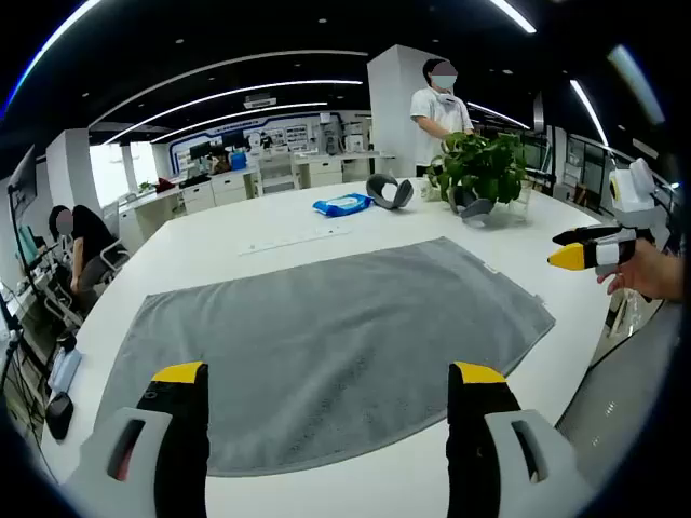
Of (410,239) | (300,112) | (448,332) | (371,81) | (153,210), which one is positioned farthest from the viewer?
(300,112)

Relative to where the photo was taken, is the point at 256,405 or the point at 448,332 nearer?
the point at 256,405

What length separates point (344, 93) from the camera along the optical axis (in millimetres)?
4956

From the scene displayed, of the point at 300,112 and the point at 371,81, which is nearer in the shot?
the point at 371,81

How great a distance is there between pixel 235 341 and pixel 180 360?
0.091m

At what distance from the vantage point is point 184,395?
0.066 metres

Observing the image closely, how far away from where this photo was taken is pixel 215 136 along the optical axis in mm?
5073

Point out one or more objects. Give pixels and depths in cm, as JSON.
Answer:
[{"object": "grey towel", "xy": [325, 335], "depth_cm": 28.4}, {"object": "person", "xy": [438, 108], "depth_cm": 124.2}, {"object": "blue packet", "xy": [343, 203], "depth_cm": 71.9}, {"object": "potted plant", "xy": [481, 166], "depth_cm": 55.7}, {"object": "white table", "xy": [215, 243], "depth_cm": 58.5}]

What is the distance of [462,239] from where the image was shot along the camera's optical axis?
1.652 ft

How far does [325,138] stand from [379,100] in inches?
46.93

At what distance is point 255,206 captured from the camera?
34.50 inches

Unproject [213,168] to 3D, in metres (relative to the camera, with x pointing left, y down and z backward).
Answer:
(2.016, -1.532, -3.106)

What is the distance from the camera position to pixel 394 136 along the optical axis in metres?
2.951

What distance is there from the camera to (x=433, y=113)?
1.267m

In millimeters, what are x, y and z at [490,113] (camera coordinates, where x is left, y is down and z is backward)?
(-3997, -3879, -3963)

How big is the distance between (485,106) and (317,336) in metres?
6.401

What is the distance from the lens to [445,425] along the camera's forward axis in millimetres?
161

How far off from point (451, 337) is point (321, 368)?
16.8cm
